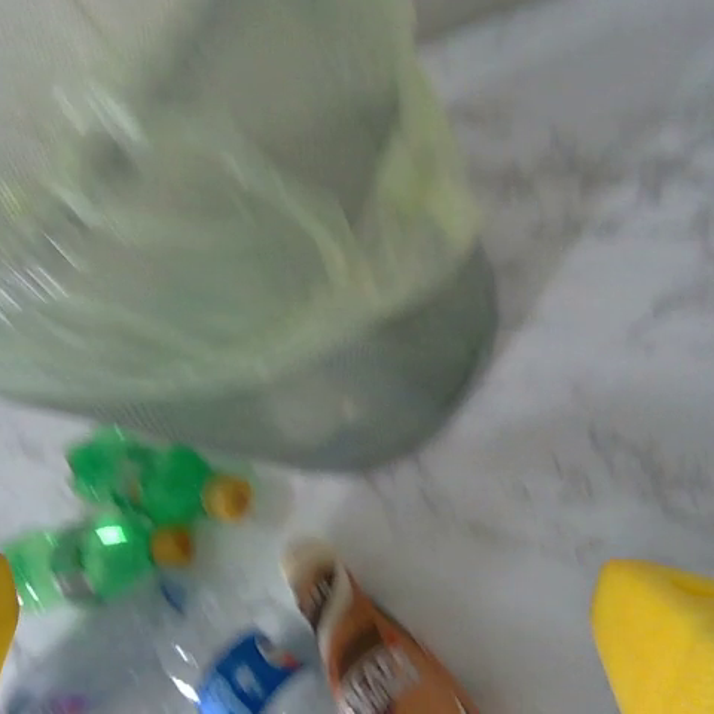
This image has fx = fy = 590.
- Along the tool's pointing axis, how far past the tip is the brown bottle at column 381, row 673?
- 124 mm
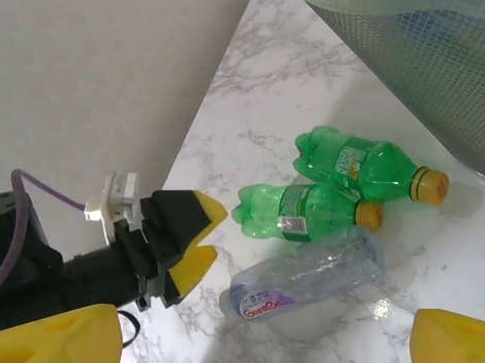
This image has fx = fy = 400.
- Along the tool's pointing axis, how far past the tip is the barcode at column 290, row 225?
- 277 mm
